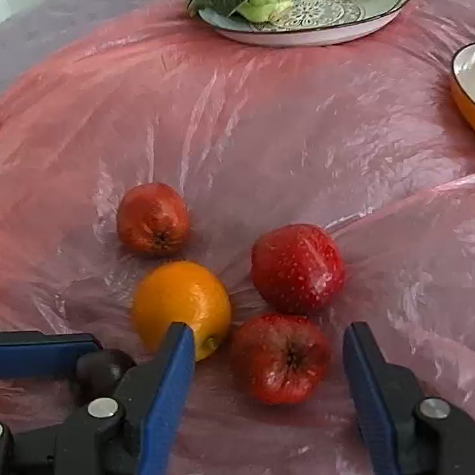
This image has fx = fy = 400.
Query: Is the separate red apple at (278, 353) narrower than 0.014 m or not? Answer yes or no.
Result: no
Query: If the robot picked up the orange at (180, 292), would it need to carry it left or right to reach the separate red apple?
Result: right
